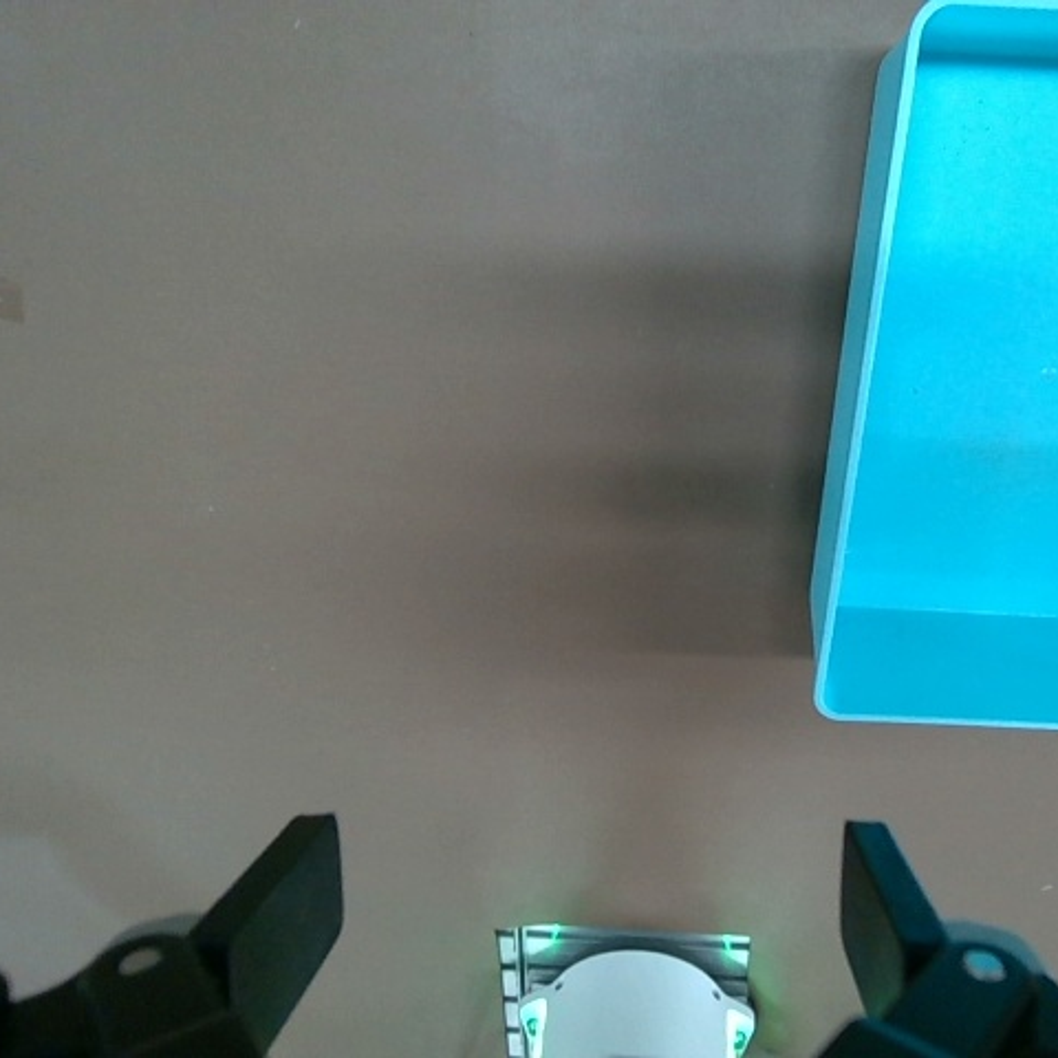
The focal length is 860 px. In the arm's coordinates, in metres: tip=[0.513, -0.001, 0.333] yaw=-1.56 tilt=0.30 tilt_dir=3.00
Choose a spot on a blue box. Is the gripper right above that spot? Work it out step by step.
Blue box: at (851, 441)
Where the gripper would land: (656, 396)
Offset right in the picture ≈ 0.089 m
Offset up in the picture ≈ 0.005 m (as if seen from straight overhead; perspective puts the point's pixel below the landing spot)
Picture right, in the arm's axes = (cos(yaw), sin(yaw)) = (cos(-1.56), sin(-1.56)) = (0.011, -1.000)
Picture up, in the arm's axes = (-sin(yaw), cos(yaw)) = (1.000, 0.011)
Move = offset right × picture right + offset up × picture up = 0.089 × (0.011, -1.000) + 0.005 × (1.000, 0.011) = (0.006, -0.089) m
Target = tip + move = (0.513, -0.001) + (0.006, -0.089) = (0.519, -0.090) m
Length of the move = √(0.006² + (-0.089)²) = 0.089 m
Lined up (within 0.02 m)? 0.089 ≥ 0.02, so no
